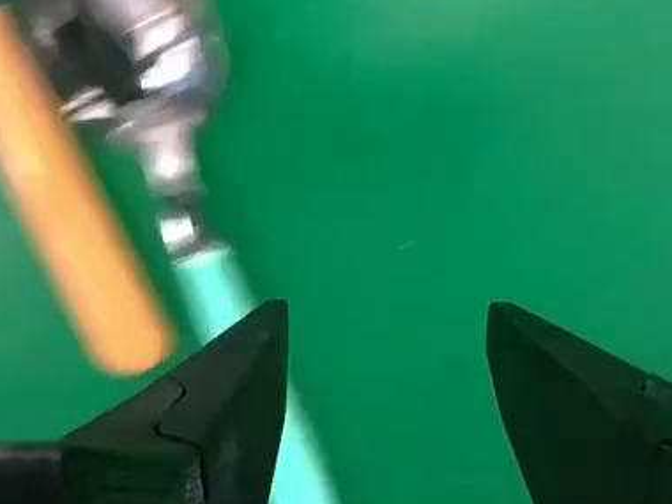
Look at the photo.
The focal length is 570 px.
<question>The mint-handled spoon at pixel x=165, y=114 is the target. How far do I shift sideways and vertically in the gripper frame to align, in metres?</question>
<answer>0.050 m left and 0.034 m up</answer>
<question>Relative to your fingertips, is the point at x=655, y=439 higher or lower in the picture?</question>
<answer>lower</answer>
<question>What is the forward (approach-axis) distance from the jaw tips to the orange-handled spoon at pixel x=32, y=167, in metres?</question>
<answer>roughly 0.031 m</answer>
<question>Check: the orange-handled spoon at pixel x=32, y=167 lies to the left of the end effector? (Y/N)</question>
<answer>Y</answer>
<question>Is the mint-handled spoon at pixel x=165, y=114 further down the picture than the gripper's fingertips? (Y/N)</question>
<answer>N</answer>
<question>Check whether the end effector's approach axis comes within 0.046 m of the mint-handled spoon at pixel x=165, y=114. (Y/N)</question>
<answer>N</answer>
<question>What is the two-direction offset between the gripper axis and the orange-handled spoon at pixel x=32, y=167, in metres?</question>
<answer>0.080 m left and 0.023 m up</answer>
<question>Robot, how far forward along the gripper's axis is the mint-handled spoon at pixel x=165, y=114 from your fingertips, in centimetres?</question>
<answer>roughly 3.7 cm</answer>
